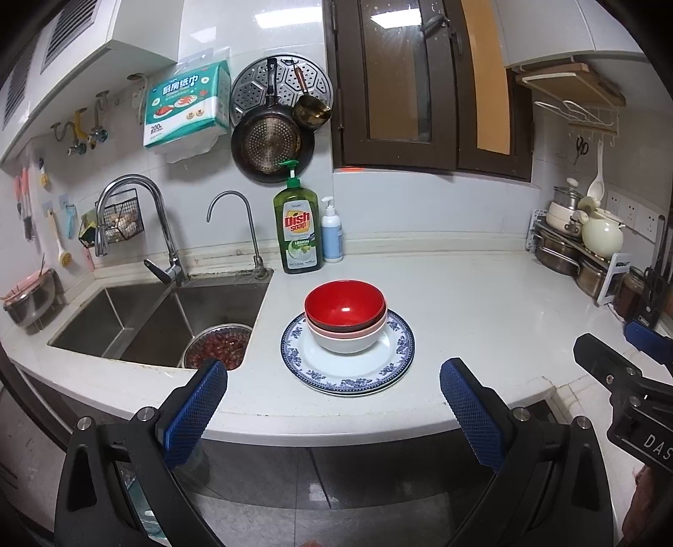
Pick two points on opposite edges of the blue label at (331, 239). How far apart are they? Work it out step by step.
Physical size ≈ 8.9 cm
Opposite edges: (331, 227), (332, 259)
Size in pixels = √((332 − 331)² + (259 − 227)²) = 32 px
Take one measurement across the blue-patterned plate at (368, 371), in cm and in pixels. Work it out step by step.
Physical size ≈ 20.9 cm
Opposite edges: (282, 356), (414, 351)
Size in pixels = √((414 − 282)² + (356 − 351)²) = 132 px
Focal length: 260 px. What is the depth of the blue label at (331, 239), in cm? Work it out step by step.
Depth = focal length × physical size ÷ size in pixels = 260 × 8.9 ÷ 32 = 72.3 cm
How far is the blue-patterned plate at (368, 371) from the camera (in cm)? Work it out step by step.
Depth = focal length × physical size ÷ size in pixels = 260 × 20.9 ÷ 132 = 41.2 cm
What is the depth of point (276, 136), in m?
0.561
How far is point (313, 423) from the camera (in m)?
0.308
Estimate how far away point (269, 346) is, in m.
0.442
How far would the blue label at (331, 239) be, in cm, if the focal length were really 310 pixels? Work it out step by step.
Depth = focal length × physical size ÷ size in pixels = 310 × 8.9 ÷ 32 = 86.2 cm
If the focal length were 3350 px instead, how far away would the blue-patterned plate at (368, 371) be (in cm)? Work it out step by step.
Depth = focal length × physical size ÷ size in pixels = 3350 × 20.9 ÷ 132 = 530.4 cm
